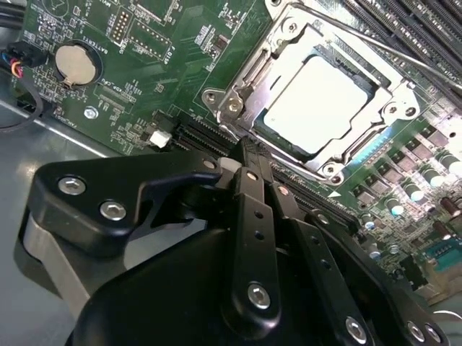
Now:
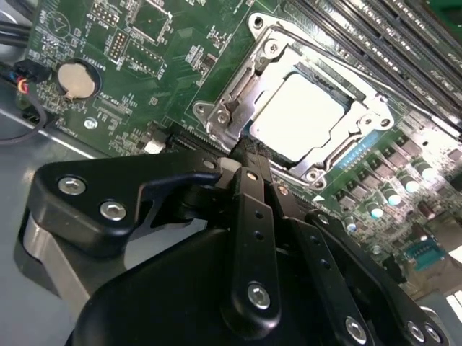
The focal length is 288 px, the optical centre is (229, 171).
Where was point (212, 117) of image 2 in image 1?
[223, 105]
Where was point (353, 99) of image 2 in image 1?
[377, 86]
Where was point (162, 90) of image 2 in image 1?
[168, 76]
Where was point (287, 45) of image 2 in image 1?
[307, 25]
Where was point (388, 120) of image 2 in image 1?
[413, 109]
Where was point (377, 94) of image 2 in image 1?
[403, 79]
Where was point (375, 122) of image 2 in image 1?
[400, 110]
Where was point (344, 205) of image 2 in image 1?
[362, 202]
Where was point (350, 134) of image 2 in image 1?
[372, 124]
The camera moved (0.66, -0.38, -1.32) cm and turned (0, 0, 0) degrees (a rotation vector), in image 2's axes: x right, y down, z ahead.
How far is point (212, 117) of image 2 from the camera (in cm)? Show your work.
In image 1: (223, 105)
Lens distortion: small
Corrected for the turn = (223, 105) rotated by (0, 0, 0) degrees = (223, 105)
Parallax in y = 105 - 117 = -12 px
Pixels from centre = 105 - 171 = -66 px
Depth = (focal length × move down - pixels from centre × move ahead) / parallax = (288 × (-0.38) - (-66) × (-1.32)) / (-12) = (-109.44 - 87.12) / (-12) = -196.56 / (-12) = 16.4 cm
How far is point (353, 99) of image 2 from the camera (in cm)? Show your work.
In image 1: (377, 86)
Lens distortion: small
Corrected for the turn = (377, 86) rotated by (0, 0, 0) degrees = (377, 86)
Parallax in x = 377 - 353 = 24 px
Pixels from centre = 377 - 229 = 148 px
Depth = (focal length × move right - pixels from centre × move ahead) / parallax = (288 × 0.66 - 148 × (-1.32)) / 24 = (190.08 - (-195.36)) / 24 = 385.44 / 24 = 16.1 cm
